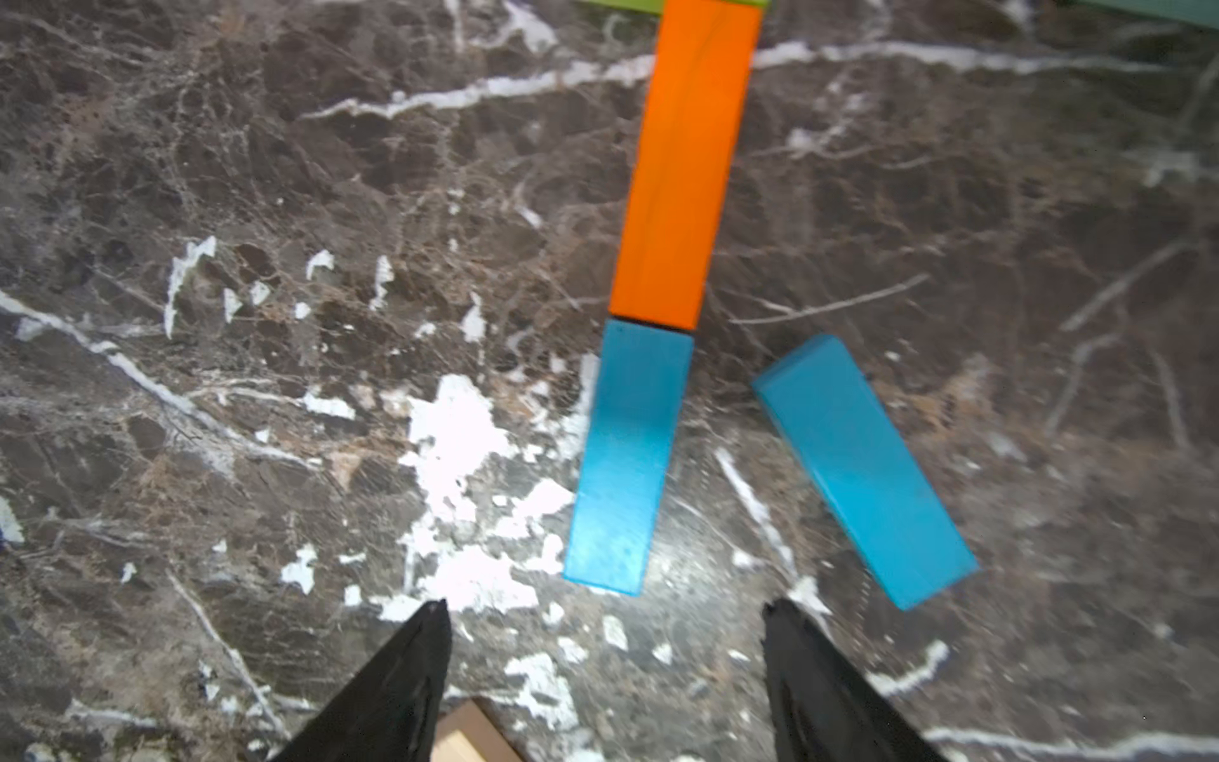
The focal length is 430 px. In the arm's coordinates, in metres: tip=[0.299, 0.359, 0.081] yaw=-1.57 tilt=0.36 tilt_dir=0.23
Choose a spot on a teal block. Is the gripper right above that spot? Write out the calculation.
Teal block: at (645, 355)
Spot straight below the gripper: (621, 519)
Offset right in the image ≈ 0.008 m
Offset up in the image ≈ 0.054 m
Image right, in the arm's axes = (cos(yaw), sin(yaw)) = (cos(-1.57), sin(-1.57)) = (0.001, -1.000)
Image up, in the arm's axes = (-sin(yaw), cos(yaw)) = (1.000, 0.001)
Move = offset right × image right + offset up × image up = 0.008 × (0.001, -1.000) + 0.054 × (1.000, 0.001) = (0.054, -0.008) m
Goal = tip + move = (0.299, 0.359) + (0.054, -0.008) = (0.353, 0.351) m
Distance to move = √(0.054² + (-0.008)²) = 0.055 m
Lined up (within 0.02 m)? 0.055 ≥ 0.02, so no
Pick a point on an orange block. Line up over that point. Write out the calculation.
Orange block: at (708, 30)
Spot straight below the gripper: (621, 519)
Offset right in the image ≈ 0.024 m
Offset up in the image ≈ 0.143 m
Image right, in the arm's axes = (cos(yaw), sin(yaw)) = (cos(-1.57), sin(-1.57)) = (0.001, -1.000)
Image up, in the arm's axes = (-sin(yaw), cos(yaw)) = (1.000, 0.001)
Move = offset right × image right + offset up × image up = 0.024 × (0.001, -1.000) + 0.143 × (1.000, 0.001) = (0.143, -0.024) m
Goal = tip + move = (0.299, 0.359) + (0.143, -0.024) = (0.442, 0.335) m
Distance to move = √(0.143² + (-0.024)²) = 0.145 m
Lined up already (within 0.02 m)? 0.145 ≥ 0.02, so no
